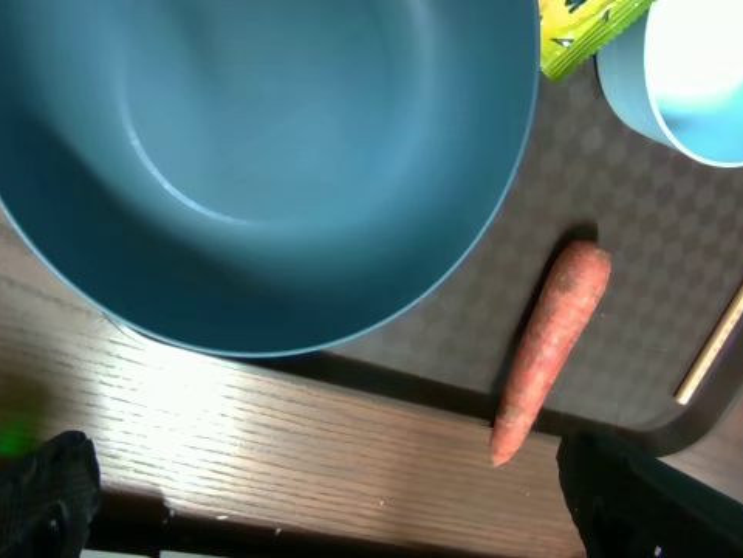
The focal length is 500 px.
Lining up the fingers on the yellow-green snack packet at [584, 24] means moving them 0.106 meters to the right and 0.076 meters up.
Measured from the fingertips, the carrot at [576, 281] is 0.214 meters away.
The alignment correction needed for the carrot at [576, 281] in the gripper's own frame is 0.131 meters to the right and 0.043 meters down.
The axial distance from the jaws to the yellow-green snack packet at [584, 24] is 0.157 meters.
